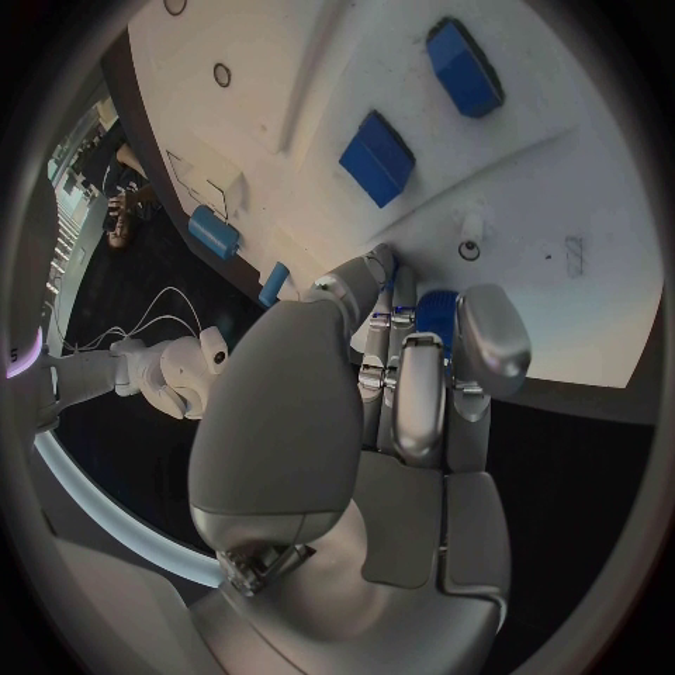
the surface at 371,215–the surface at 473,175 distance: 0.057 m.
the surface at 390,238 distance from viewpoint: 0.111 m.
camera-to-surface at 343,176 distance: 0.084 m.
range delta the surface at 438,307 minus the surface at 473,175: 0.069 m.
measured depth of the surface at 416,269: 0.121 m.
the surface at 371,215 depth: 0.098 m.
